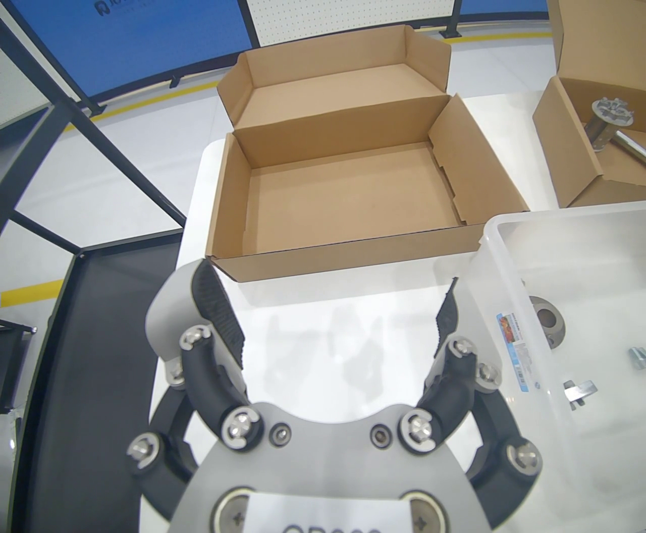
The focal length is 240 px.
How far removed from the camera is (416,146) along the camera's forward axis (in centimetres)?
36.8

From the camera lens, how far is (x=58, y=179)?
1.329 meters

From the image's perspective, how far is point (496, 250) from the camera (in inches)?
7.31

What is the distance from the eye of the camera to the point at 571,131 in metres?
0.272

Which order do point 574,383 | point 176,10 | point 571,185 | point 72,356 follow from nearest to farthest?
point 574,383
point 571,185
point 72,356
point 176,10

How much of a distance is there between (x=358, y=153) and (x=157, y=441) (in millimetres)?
398

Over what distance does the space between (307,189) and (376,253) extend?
156 mm

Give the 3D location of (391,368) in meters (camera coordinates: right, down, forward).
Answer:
(0.075, 0.099, 0.240)

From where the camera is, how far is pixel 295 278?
295 millimetres

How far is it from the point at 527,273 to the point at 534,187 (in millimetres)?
139

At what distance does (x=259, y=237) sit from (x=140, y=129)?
1.661 metres

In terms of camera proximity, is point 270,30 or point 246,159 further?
point 270,30

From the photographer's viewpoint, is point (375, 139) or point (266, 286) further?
point (375, 139)

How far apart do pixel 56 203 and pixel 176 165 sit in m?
0.747

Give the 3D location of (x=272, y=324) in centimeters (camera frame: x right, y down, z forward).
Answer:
(-5.0, 6.3, 27.5)

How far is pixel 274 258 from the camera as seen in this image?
0.251 m

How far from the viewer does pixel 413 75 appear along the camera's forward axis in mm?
380

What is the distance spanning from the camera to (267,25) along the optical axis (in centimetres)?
139.7

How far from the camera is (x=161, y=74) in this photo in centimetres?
151.9

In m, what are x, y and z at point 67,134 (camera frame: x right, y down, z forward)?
(-1.743, -0.937, 1.540)

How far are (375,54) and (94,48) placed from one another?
6.474 ft

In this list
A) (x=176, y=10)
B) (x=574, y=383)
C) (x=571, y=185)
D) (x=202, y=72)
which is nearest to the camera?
(x=574, y=383)

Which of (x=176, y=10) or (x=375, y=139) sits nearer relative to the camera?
(x=375, y=139)
